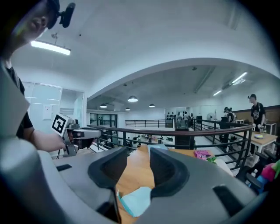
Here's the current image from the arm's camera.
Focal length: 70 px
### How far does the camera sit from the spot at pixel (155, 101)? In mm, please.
I'd estimate 6393mm.

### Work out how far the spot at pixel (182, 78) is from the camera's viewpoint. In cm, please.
325.7cm, roughly.

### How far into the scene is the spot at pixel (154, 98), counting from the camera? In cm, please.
Roughly 641.0cm.

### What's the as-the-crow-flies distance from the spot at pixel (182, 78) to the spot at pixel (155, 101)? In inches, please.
133.8in or so.

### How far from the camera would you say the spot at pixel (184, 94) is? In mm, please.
Approximately 5222mm.

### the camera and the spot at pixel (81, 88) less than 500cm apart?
yes

